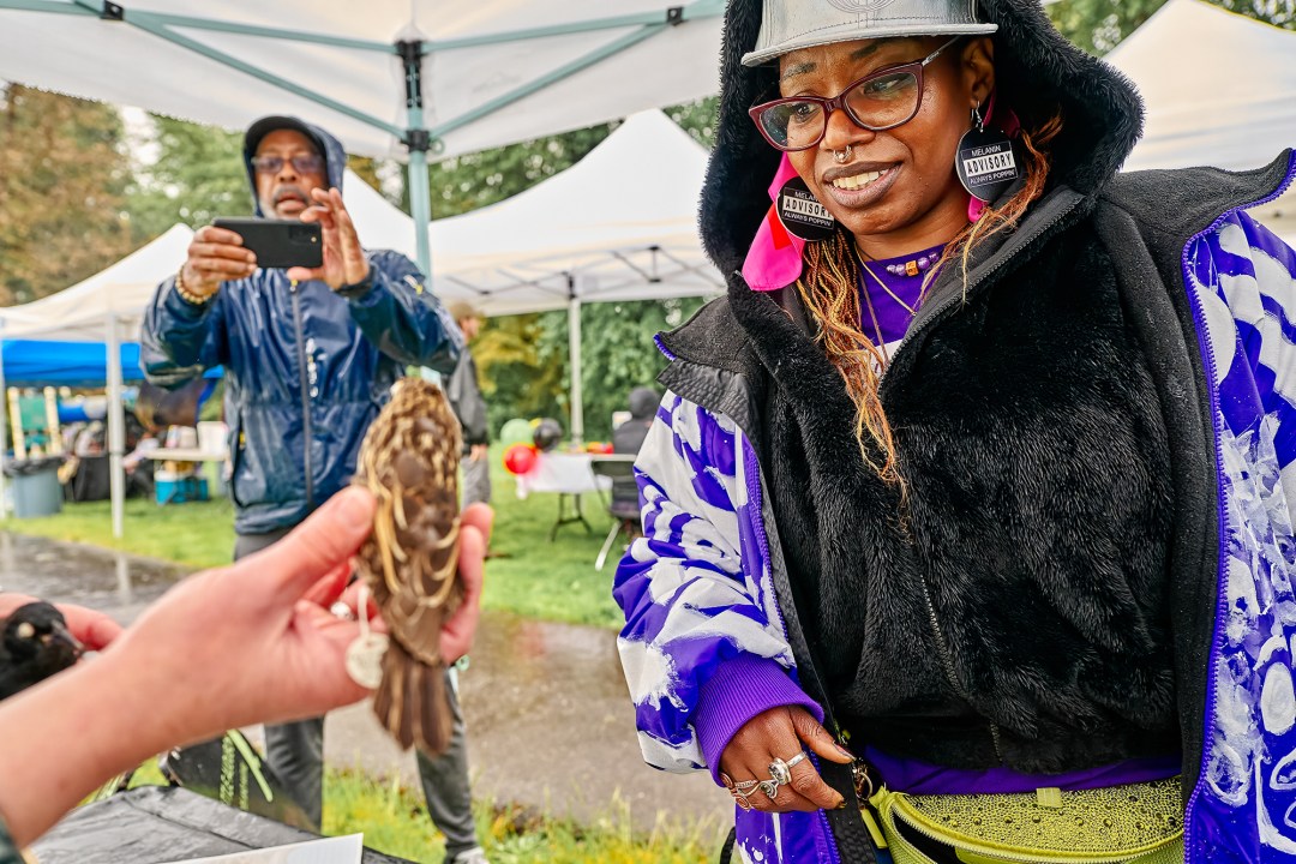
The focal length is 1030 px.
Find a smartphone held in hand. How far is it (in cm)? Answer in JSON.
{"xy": [279, 241], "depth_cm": 127.7}
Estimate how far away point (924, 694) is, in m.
1.839
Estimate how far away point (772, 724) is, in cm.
183.2
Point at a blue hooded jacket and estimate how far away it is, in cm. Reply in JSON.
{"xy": [300, 370], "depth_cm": 137.7}
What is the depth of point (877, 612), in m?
1.848
